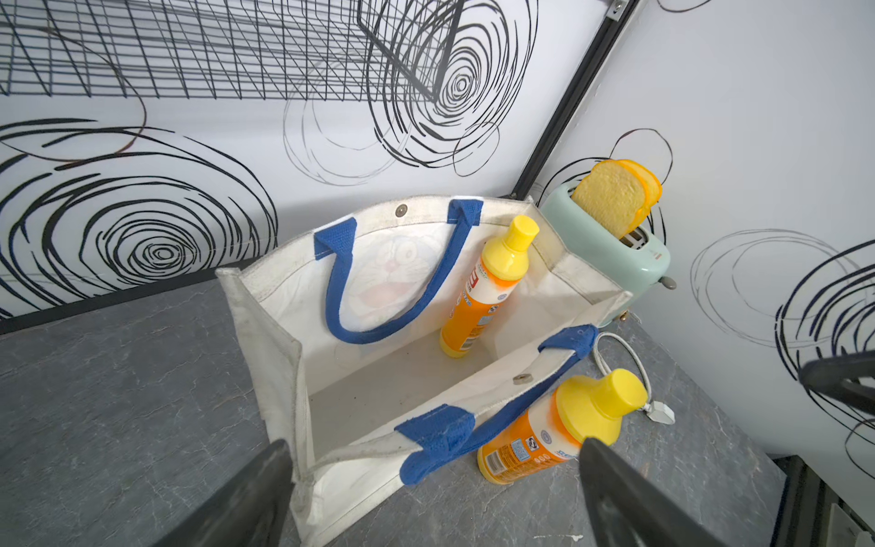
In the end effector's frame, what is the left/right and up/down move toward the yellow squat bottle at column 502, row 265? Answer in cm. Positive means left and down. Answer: -7.2, 4.7
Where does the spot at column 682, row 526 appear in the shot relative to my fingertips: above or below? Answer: below
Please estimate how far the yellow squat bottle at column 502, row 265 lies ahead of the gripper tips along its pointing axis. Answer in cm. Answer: 23.1
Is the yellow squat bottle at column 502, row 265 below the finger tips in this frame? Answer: no
